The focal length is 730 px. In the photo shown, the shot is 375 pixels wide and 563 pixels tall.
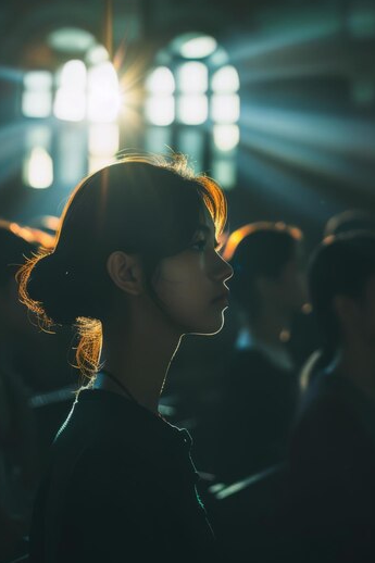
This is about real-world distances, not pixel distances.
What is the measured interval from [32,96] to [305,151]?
5.24 m

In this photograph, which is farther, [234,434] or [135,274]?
[234,434]

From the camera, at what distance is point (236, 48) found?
42.9 ft

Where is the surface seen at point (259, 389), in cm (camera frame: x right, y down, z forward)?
(27, 40, 272)

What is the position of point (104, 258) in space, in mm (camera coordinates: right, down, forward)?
(-116, -33, 1024)

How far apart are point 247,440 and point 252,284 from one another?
70 cm

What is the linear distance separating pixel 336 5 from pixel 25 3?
5.56m

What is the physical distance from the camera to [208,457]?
2836mm

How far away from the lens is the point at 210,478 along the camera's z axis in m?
2.35

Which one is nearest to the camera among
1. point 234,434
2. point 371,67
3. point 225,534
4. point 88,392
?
point 88,392

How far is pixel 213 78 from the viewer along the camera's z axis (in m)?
13.6

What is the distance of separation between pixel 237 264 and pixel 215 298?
2011 millimetres

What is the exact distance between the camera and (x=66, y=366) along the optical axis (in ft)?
14.1

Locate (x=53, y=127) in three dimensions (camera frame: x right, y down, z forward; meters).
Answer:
(-2.55, -2.93, 13.91)

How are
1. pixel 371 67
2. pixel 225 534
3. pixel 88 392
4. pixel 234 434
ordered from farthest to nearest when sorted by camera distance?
pixel 371 67, pixel 234 434, pixel 225 534, pixel 88 392

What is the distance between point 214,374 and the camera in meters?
4.35

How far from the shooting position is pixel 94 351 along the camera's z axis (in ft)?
4.14

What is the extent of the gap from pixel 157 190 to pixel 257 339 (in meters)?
1.93

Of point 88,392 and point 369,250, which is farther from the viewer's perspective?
point 369,250

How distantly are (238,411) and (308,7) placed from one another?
11582mm

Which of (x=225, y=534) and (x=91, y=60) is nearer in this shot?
(x=225, y=534)

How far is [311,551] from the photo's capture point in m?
1.83

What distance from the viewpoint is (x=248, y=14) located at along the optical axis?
1301 cm
